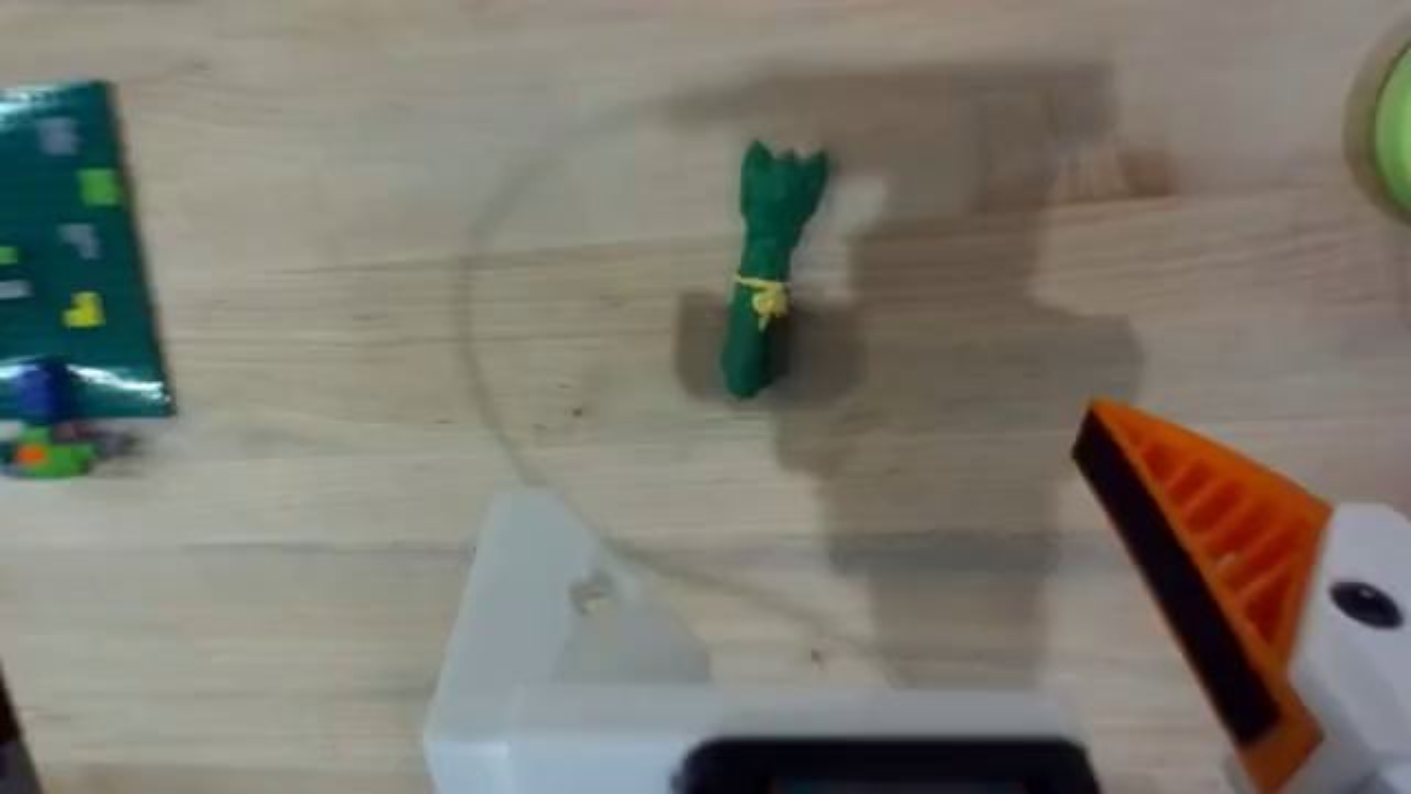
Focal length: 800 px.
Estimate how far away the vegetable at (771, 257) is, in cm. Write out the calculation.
Actual size ≈ 9.9 cm
Edges: (749, 397), (789, 151)
Size in the image = √((789 - 749)² + (397 - 151)²) = 249 px
Depth = focal length · actual size / size in the image = 800 · 9.9 / 249 = 31.8 cm
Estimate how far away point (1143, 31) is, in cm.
30.0
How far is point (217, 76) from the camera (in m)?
0.37
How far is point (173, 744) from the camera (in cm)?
46.1
